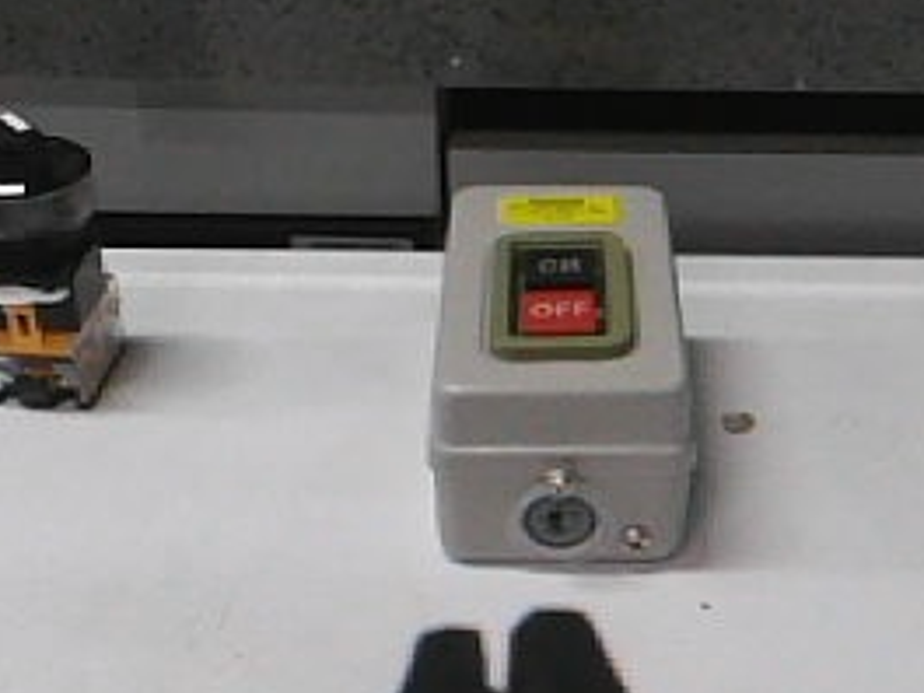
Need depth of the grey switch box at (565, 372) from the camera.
0.376m
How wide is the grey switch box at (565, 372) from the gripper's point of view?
0.057m
